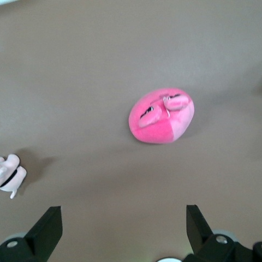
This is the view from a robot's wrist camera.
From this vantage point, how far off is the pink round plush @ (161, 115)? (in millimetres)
Roughly 519mm from the viewpoint.
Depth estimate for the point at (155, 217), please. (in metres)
Somewhere near 0.714m.
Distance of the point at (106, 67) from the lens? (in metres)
Around 0.671m.
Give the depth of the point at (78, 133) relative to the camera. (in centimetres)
Approximately 70.7cm.
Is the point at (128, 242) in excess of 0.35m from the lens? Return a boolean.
true
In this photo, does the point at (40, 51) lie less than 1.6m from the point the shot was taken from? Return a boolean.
true
